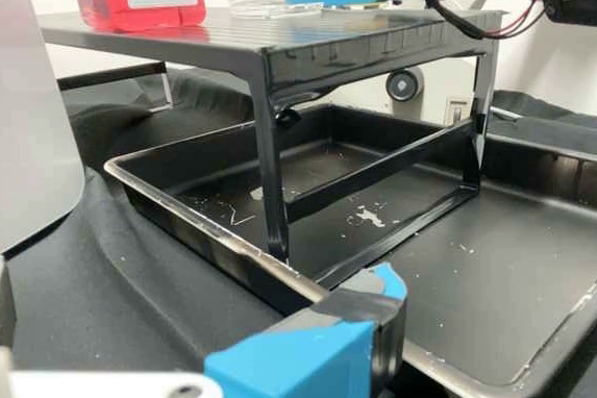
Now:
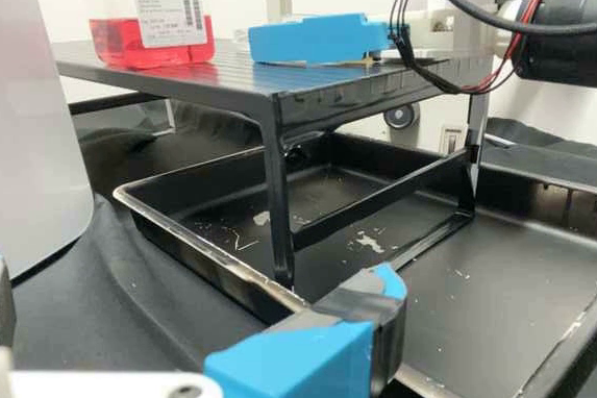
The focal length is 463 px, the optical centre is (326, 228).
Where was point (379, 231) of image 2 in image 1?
[380, 206]
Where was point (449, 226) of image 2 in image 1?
[453, 200]
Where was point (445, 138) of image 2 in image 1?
[450, 110]
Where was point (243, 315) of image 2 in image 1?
[235, 289]
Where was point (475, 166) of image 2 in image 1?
[481, 137]
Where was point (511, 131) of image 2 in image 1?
[518, 104]
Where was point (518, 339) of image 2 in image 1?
[524, 313]
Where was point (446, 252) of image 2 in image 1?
[449, 227]
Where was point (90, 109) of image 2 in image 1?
[82, 84]
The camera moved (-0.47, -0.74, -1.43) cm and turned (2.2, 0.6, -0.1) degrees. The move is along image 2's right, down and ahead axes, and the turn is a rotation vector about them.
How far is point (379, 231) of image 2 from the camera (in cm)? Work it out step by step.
Match in image 1: (380, 206)
Lens distortion: small
Corrected for the turn = (380, 206) rotated by (-2.2, -0.6, 0.1) degrees = (375, 224)
Shift in y = 224 - 231 = -7 px, too small to triangulate
Depth by eye ~ 43.5 cm
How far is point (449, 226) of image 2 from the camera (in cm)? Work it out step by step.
Match in image 1: (453, 200)
Lens distortion: small
Corrected for the turn = (453, 200) rotated by (-2.2, -0.6, 0.1) degrees = (448, 218)
Shift in y = 218 - 226 = -8 px, too small to triangulate
Depth by eye ~ 43.3 cm
